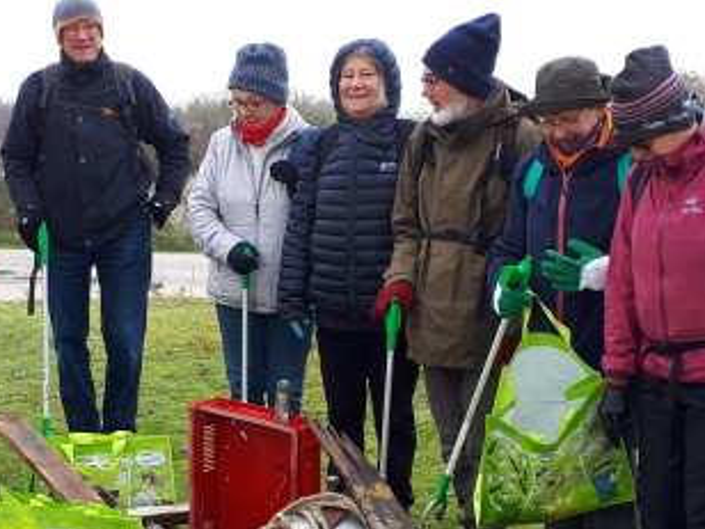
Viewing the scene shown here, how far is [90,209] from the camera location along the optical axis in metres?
4.90

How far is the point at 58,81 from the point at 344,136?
1298 mm

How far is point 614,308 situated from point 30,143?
2638 mm

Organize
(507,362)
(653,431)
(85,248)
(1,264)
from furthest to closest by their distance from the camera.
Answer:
(1,264), (85,248), (507,362), (653,431)

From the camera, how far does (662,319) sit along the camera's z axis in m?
3.18

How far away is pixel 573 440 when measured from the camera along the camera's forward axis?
3473 millimetres

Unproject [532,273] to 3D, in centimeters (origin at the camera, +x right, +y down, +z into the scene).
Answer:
(54, 3, 375)

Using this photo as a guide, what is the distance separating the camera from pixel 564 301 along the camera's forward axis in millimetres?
3705

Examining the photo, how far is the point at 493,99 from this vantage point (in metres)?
4.07

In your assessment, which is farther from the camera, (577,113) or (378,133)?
(378,133)

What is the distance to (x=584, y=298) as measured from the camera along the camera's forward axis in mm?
3696

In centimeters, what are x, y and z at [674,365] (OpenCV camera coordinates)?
(82, 26, 317)

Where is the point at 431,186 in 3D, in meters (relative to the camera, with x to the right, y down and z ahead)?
(0.26, -0.26, 4.15)

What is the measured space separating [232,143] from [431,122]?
1051 mm

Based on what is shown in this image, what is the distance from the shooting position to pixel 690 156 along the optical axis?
10.3 ft

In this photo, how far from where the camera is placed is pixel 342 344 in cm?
452

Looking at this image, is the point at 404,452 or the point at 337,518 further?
the point at 404,452

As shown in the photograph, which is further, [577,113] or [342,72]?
[342,72]

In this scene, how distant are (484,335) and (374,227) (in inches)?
23.4

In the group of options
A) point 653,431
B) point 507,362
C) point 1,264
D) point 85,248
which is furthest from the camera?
point 1,264

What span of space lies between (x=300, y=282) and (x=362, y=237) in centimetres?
31

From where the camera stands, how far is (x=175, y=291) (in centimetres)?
1449

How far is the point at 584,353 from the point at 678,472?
59 centimetres
